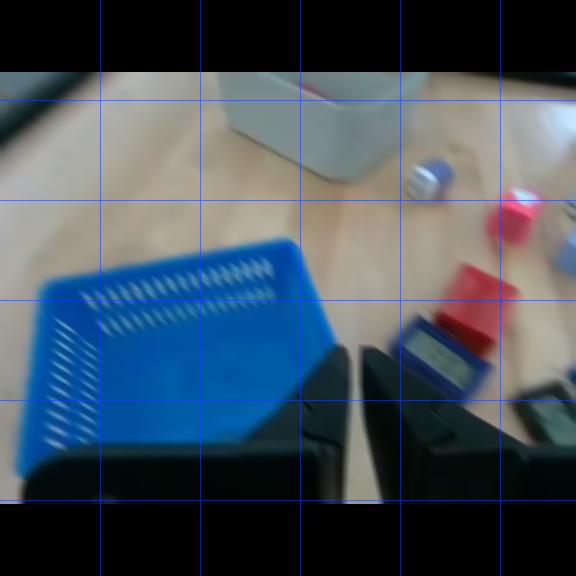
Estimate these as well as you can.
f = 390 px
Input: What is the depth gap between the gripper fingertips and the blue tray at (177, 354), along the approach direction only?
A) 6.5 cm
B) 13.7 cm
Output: B)
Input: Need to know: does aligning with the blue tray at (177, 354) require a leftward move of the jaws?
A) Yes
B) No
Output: A)
